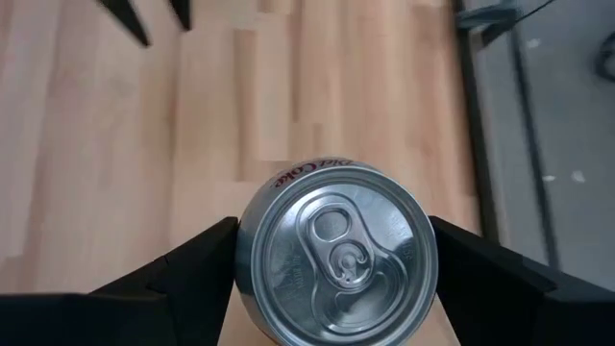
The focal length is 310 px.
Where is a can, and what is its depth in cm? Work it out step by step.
Location: (336, 255)
Edge pixels: (236, 251), (436, 251)
Size in the image = 436 - 236 = 200 px
True size ≈ 6.0 cm
Distance from the camera = focal length · true size / size in the image = 310 · 6.0 / 200 = 9.3 cm
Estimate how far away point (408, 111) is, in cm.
42.7
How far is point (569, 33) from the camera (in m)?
1.741
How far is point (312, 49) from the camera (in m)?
0.417
